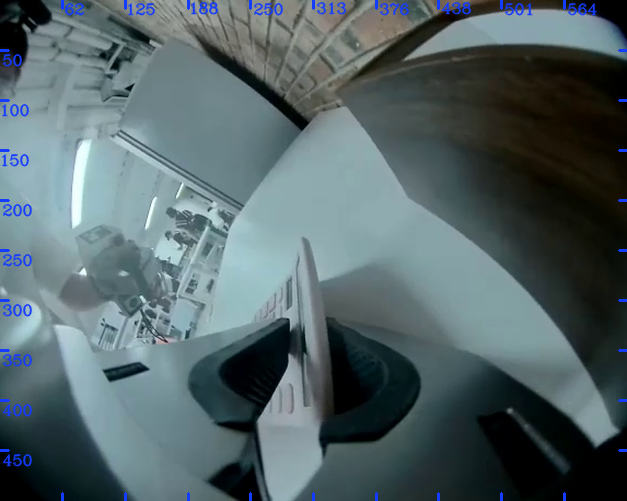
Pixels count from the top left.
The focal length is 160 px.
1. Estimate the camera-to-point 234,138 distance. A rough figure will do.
~61cm
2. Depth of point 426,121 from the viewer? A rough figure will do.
~4cm
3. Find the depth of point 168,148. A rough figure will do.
~53cm
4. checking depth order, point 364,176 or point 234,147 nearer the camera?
point 364,176
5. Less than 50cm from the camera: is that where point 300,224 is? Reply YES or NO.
YES
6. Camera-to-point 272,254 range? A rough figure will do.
~27cm
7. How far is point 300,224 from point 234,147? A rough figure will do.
~68cm
